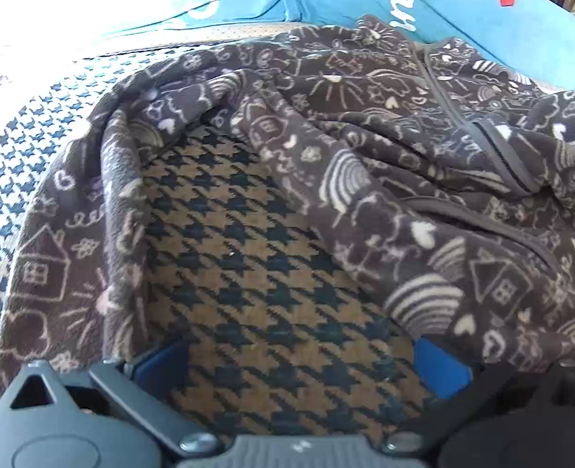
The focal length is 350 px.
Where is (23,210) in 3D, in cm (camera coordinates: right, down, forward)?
(-19.3, -2.1, 20.1)

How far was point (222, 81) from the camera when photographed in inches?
9.08

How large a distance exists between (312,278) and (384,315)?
0.043 meters

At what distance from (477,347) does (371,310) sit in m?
0.058

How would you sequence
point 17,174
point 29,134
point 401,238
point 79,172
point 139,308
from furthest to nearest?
1. point 29,134
2. point 17,174
3. point 79,172
4. point 401,238
5. point 139,308

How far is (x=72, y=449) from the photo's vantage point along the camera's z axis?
47 millimetres

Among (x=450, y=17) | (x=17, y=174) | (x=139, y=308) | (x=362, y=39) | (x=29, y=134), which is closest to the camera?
(x=139, y=308)

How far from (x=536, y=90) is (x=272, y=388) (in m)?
0.437

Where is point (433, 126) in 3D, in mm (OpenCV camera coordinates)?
(114, -87, 251)

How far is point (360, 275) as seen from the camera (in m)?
0.171

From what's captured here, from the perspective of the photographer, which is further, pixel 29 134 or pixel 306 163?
pixel 29 134

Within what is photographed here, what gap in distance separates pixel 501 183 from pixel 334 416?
173 millimetres

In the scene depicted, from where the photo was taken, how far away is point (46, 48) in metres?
0.360

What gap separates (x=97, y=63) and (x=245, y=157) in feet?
0.888

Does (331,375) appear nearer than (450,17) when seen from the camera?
Yes

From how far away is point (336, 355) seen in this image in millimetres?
157

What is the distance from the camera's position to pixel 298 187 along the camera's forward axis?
19.9 centimetres

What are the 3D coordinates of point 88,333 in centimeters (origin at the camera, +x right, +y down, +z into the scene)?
(-9.9, 4.7, 14.7)

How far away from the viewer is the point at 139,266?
0.145 meters

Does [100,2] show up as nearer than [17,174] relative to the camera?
No

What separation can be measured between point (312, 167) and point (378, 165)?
46 mm

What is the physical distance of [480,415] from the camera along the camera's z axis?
2.51 inches

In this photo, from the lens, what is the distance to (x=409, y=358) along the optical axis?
155 millimetres
